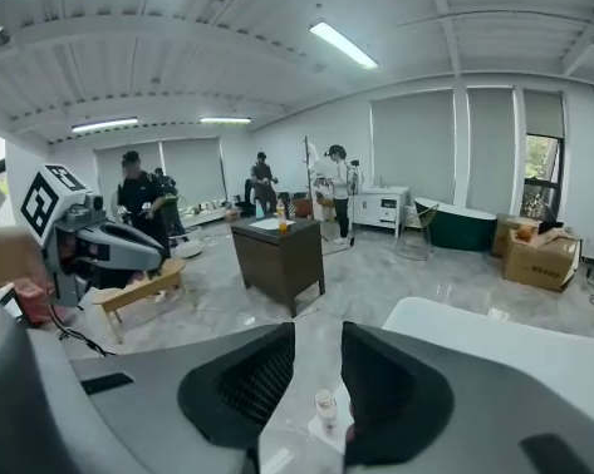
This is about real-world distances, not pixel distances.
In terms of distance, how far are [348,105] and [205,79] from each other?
8.883ft

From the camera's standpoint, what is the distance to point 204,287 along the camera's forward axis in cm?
221.0

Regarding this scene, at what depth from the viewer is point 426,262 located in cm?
210.9

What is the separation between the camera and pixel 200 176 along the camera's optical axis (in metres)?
4.906

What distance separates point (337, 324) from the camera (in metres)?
1.476

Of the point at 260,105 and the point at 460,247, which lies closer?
the point at 460,247

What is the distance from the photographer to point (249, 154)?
18.279ft

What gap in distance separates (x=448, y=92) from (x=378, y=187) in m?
2.190

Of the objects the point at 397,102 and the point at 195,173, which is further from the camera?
the point at 195,173

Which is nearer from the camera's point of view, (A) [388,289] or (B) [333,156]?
(A) [388,289]

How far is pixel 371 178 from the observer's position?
3.526 m

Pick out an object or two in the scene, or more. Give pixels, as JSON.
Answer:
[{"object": "small bottle", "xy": [325, 409]}, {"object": "white bathtub", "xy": [505, 344]}]

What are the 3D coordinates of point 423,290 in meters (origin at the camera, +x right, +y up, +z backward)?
(1.270, -0.561, -1.649)

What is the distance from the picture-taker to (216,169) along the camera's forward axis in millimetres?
5137

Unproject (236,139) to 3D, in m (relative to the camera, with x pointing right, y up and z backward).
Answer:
(-1.849, 2.871, -5.197)

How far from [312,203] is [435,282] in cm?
269.4

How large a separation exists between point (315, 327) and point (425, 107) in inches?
147.95

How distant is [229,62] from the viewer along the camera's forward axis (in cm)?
197.4
